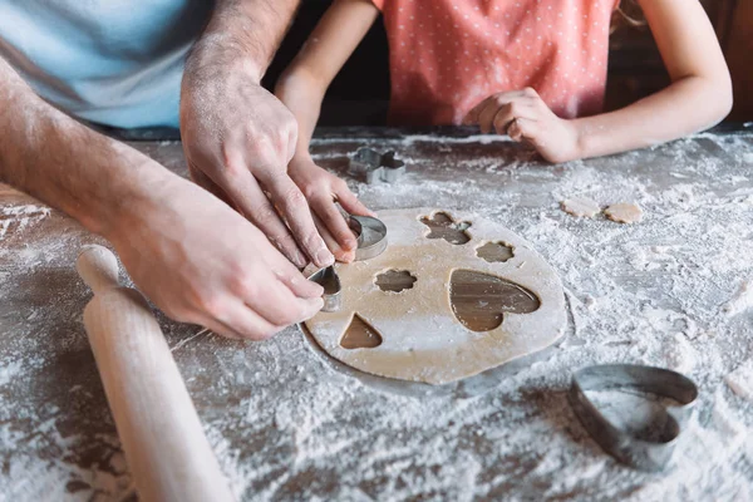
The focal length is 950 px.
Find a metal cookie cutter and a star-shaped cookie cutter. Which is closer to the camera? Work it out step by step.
Metal cookie cutter: at (643, 384), depth ~ 65.6 cm
Star-shaped cookie cutter: at (377, 166), depth ~ 95.1 cm
Depths: 65.6 < 95.1
Closer to the camera: metal cookie cutter
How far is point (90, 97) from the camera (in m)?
1.033
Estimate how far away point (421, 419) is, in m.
0.645
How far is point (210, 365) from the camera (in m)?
0.687
